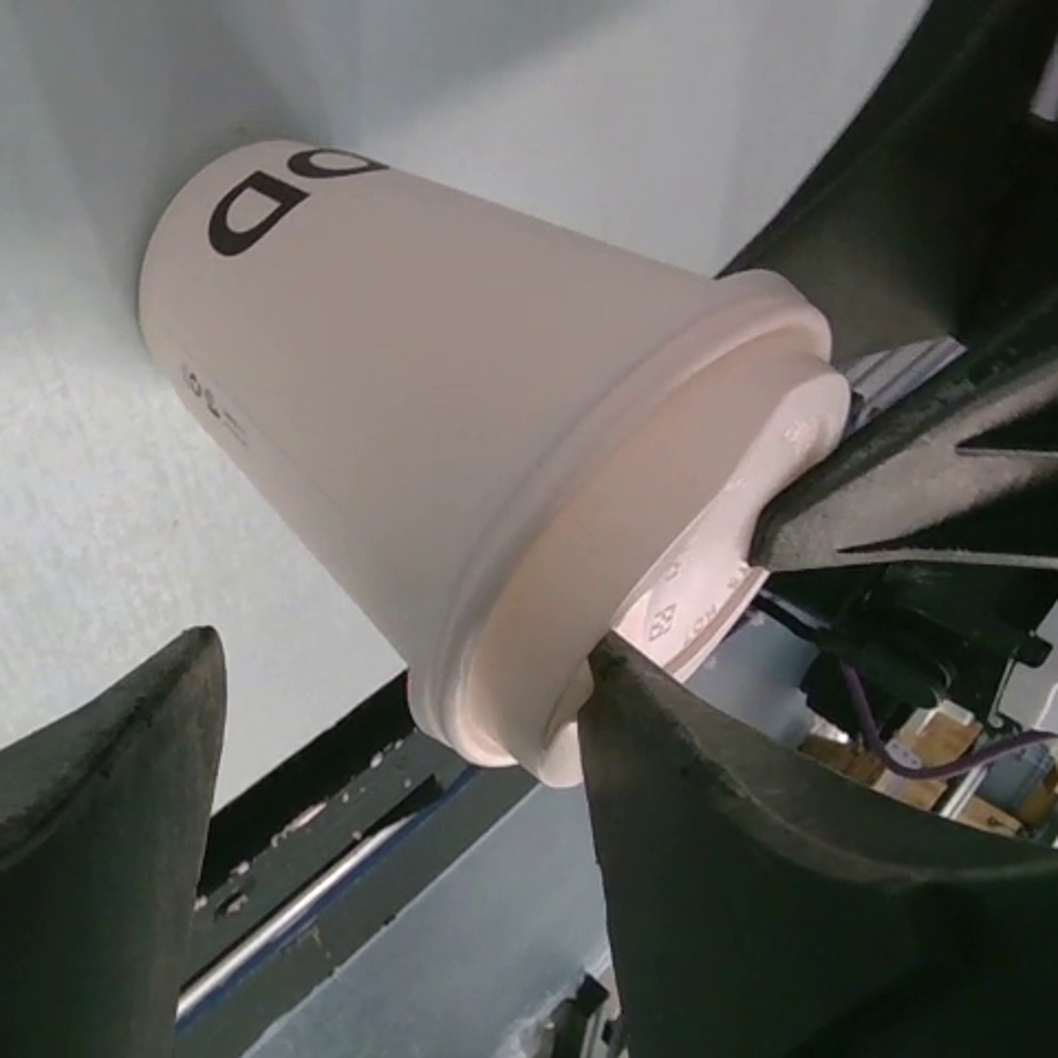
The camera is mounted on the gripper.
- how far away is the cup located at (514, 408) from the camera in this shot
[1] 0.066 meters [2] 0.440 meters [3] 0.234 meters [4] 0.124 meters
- 4
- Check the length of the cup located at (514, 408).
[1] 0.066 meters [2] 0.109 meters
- 2
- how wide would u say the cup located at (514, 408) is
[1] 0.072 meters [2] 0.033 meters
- 1
